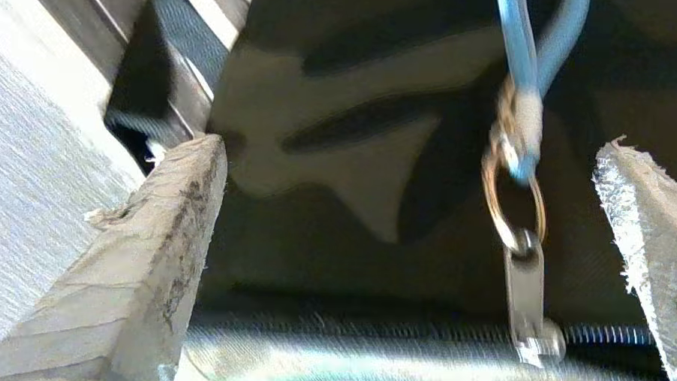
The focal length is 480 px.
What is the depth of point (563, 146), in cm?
15.5
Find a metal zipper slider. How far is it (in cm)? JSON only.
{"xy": [536, 333], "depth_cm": 13.0}
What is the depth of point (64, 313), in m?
0.07
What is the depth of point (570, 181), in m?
0.15
